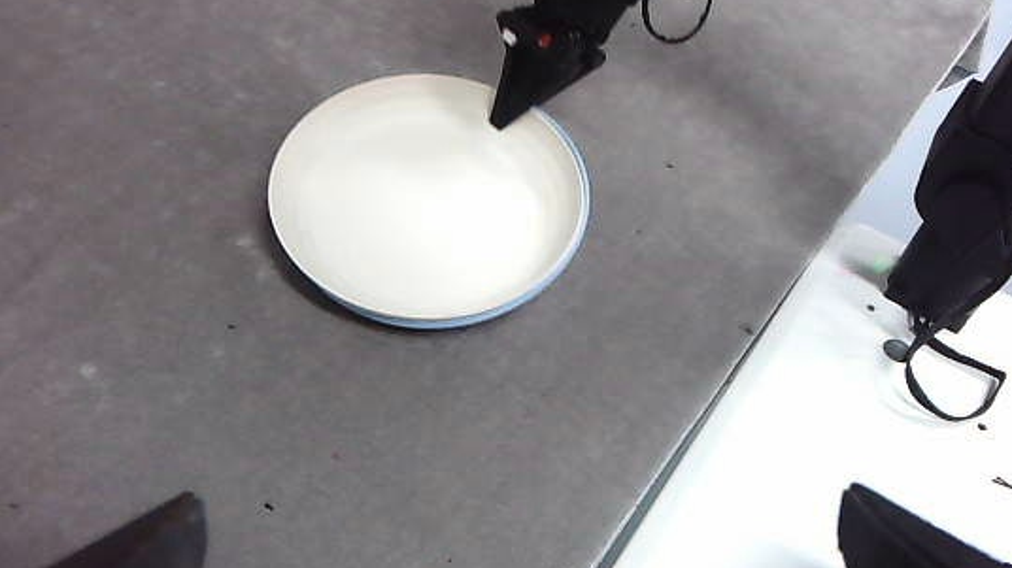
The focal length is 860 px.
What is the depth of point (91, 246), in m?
0.541
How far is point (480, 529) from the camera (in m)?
0.461
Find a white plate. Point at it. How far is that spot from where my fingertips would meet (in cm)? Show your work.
Where the fingertips would meet: pixel (532, 512), depth ≈ 12.3 cm
White plate: pixel (418, 193), depth ≈ 59.9 cm
Ahead = object depth − fingertip depth = 59.9 − 12.3 = 47.6 cm
Right of the fingertips ≈ -7.6 cm
Down from the fingertips ≈ -10.9 cm
Total distance = √(ahead² + right² + down²) = √(47.6² + (-7.6)² + (-10.9)²) = 49.4 cm
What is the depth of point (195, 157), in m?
0.602
